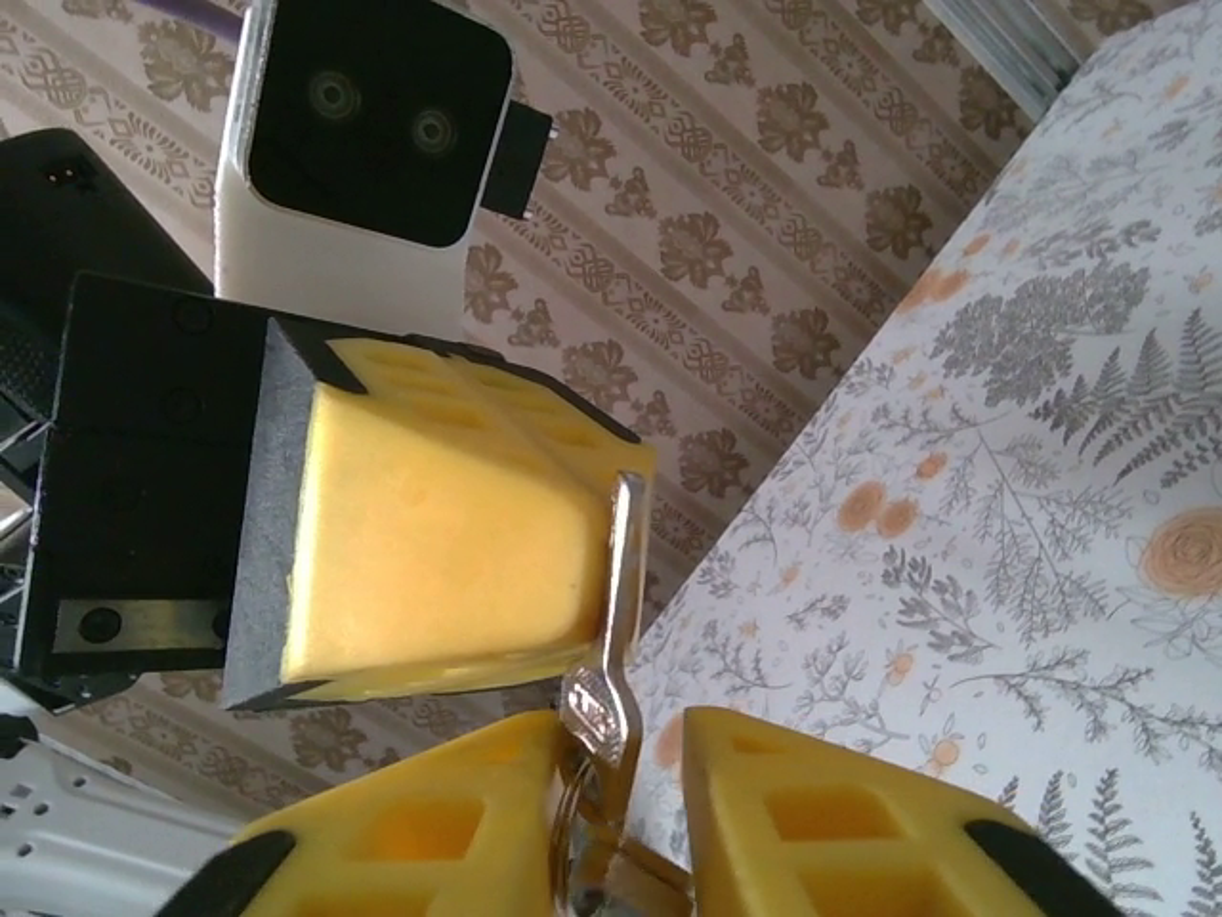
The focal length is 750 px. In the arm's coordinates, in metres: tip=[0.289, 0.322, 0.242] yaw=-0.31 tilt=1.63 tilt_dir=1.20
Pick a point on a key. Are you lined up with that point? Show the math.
Key: pixel (615, 574)
Spot straight below the gripper: (626, 742)
Offset right in the picture ≈ 0.021 m
Offset up in the picture ≈ -0.007 m, after correcting for the viewing angle (in raw pixels, the point is above the landing spot)
Picture right, in the arm's axes = (cos(yaw), sin(yaw)) = (cos(-0.31), sin(-0.31)) = (0.952, -0.305)
Picture up, in the arm's axes = (-sin(yaw), cos(yaw)) = (0.305, 0.952)
Move = offset right * picture right + offset up * picture up = 0.021 * (0.952, -0.305) + (-0.007) * (0.305, 0.952) = (0.018, -0.013) m
Goal = tip + move = (0.289, 0.322) + (0.018, -0.013) = (0.307, 0.309) m
Distance to move = sqrt(0.018^2 + (-0.013)^2) = 0.022 m
Lined up (within 0.02 m)? 0.022 >= 0.02, so no
